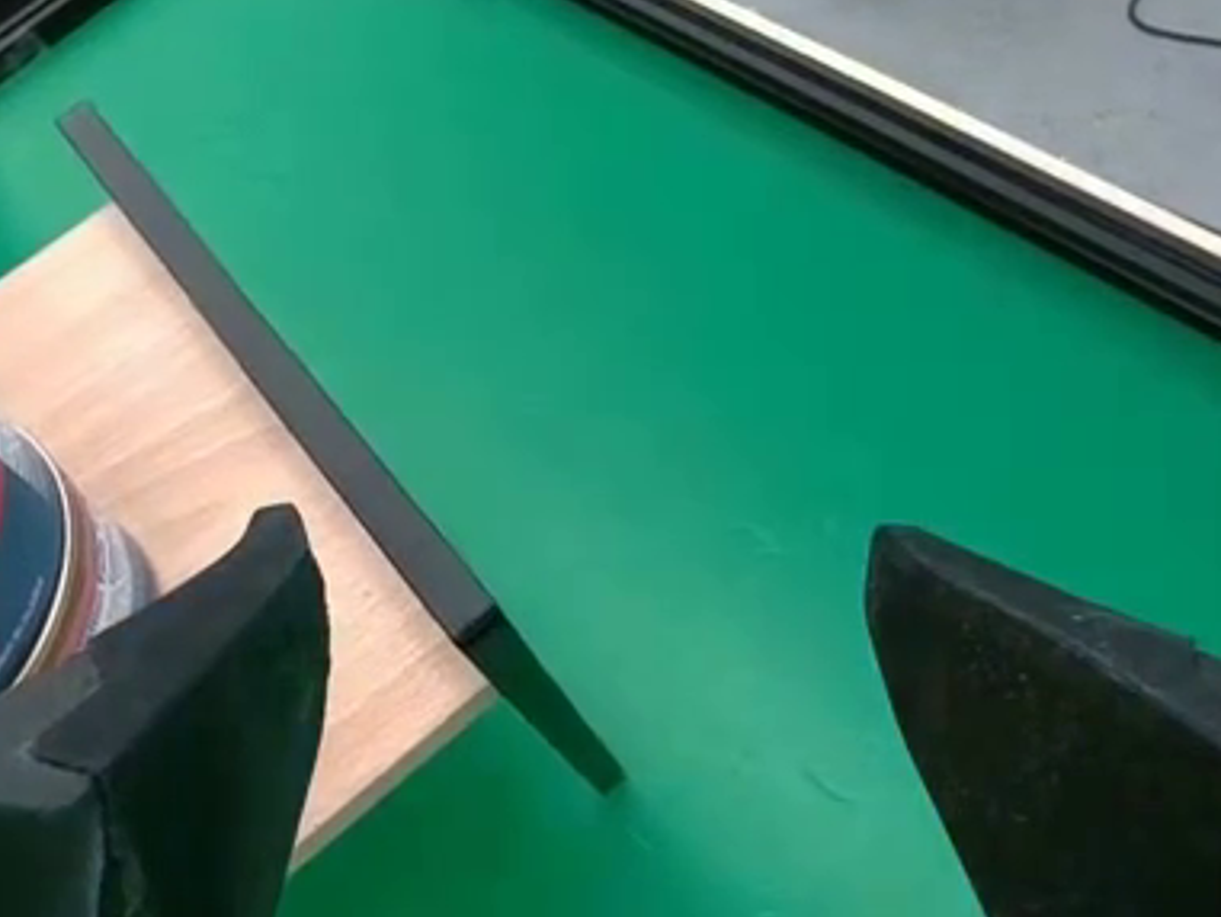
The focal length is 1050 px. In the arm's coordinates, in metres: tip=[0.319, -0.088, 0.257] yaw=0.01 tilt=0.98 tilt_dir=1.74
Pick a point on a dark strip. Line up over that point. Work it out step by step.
Dark strip: pixel (312, 428)
Where the gripper would land: (741, 911)
Gap right in the picture ≈ -0.074 m
Gap up in the picture ≈ 0.074 m
Picture right, in the arm's axes = (cos(yaw), sin(yaw)) = (cos(0.01), sin(0.01)) = (1.000, 0.010)
Picture up, in the arm's axes = (-sin(yaw), cos(yaw)) = (-0.010, 1.000)
Move = gap right × picture right + gap up × picture up = -0.074 × (1.000, 0.010) + 0.074 × (-0.010, 1.000) = (-0.075, 0.073) m
Goal = tip + move = (0.319, -0.088) + (-0.075, 0.073) = (0.244, -0.015) m
Length of the move = √((-0.075)² + 0.073²) = 0.105 m
Lined up already (within 0.02 m)? 0.105 ≥ 0.02, so no
